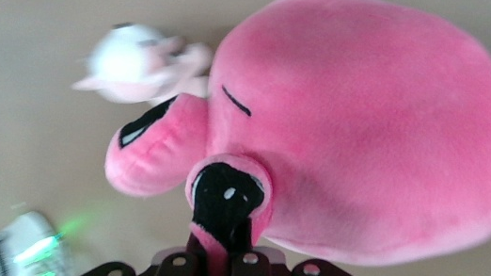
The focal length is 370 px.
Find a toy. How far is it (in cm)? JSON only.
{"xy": [356, 128], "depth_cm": 15.8}
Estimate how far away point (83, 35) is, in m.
0.744
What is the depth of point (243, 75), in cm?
17.0
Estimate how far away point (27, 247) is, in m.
0.973
